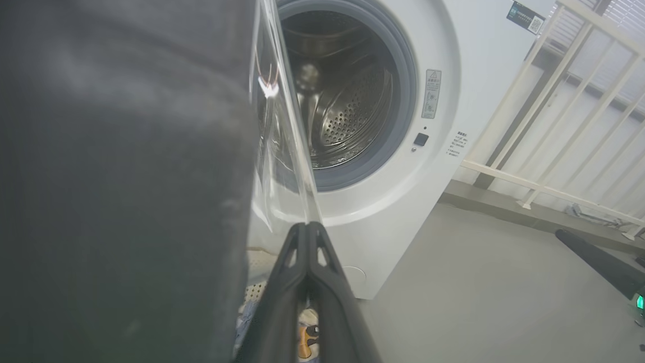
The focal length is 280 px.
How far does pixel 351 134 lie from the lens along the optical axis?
1.678 feet

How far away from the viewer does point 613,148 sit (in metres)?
1.353

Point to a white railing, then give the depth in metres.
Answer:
(573, 97), 1.195 metres

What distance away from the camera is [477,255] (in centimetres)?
110.9

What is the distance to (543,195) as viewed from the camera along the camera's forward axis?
59.28 inches

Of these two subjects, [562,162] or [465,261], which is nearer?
[465,261]

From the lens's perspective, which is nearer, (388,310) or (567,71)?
(388,310)

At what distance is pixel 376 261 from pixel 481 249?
73.8 cm

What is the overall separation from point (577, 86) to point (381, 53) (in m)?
1.264

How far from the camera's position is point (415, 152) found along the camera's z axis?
0.524m

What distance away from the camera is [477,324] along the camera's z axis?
78.9cm

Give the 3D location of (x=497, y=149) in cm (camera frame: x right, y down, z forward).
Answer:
(86.2, -15.7, 138.9)

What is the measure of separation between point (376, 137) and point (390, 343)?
0.481 metres

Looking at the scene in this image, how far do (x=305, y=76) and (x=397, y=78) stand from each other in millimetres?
149

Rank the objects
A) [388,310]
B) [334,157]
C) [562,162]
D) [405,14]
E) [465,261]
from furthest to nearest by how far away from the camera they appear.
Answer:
1. [562,162]
2. [465,261]
3. [388,310]
4. [334,157]
5. [405,14]

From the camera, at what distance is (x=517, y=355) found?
0.729 metres

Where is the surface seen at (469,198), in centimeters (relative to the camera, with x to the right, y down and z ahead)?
(77.7, 8.8, 149.2)

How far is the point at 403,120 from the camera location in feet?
1.596
